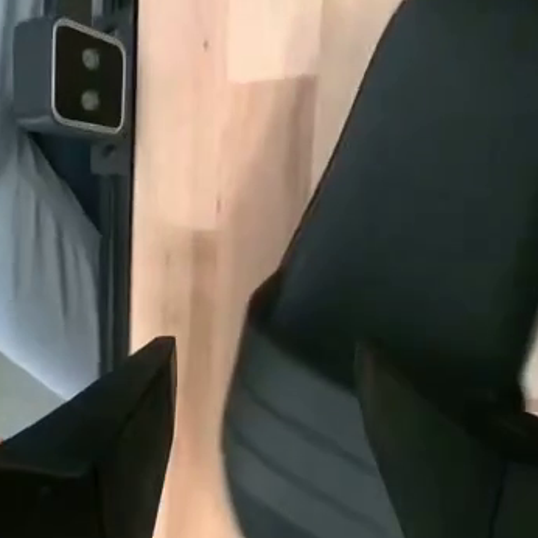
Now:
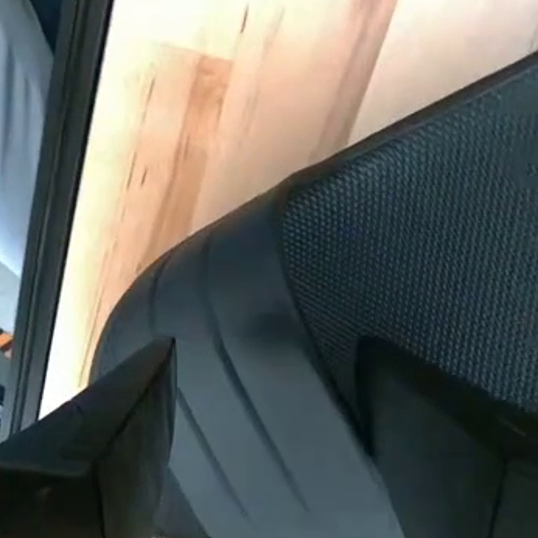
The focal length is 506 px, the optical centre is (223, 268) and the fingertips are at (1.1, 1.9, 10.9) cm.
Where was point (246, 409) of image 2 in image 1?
[264, 467]
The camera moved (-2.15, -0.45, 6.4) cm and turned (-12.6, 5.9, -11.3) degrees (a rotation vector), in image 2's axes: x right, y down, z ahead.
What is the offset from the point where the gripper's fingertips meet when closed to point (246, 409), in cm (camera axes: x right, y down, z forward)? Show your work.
In image 1: (264, 467)
Lens distortion: small
Corrected for the turn = (264, 467) rotated by (12.6, -5.9, 11.3) degrees = (184, 346)
Parallax in y = 346 - 409 = -63 px
Pixels from centre = 346 - 268 = 78 px
Depth = (focal length × move down - pixels from centre × move ahead) / parallax = (506 × (-0.45) - 78 × 6.4) / (-63) = (-227.7 - 499.2) / (-63) = -726.9 / (-63) = 11.5 cm
Right of the camera = (x - centre x) × depth / focal length = (246 - 223) × 11.5 / 506 = 0.5 cm
Down from the camera = (y - centre y) × depth / focal length = (409 - 268) × 11.5 / 506 = 3.2 cm
Offset = (right, down, depth) - fingertips = (0.5, 3.2, 11.5) - (1.1, 1.9, 10.9) = (-0.6, 1.3, 0.6) cm
Between the fingers? maybe
